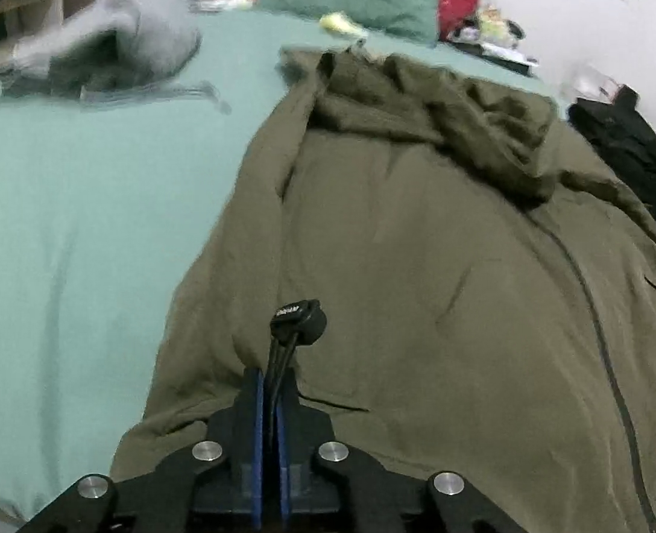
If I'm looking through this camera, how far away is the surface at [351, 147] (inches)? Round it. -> Roughly 12 in.
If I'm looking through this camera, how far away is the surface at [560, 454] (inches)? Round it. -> Roughly 6 in.
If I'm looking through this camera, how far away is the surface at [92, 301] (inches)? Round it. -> Roughly 7 in.
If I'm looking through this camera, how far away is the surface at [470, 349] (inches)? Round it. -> Roughly 7 in.
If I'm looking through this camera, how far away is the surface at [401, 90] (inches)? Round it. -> Roughly 15 in.
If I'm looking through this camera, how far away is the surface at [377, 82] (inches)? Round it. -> Roughly 15 in.
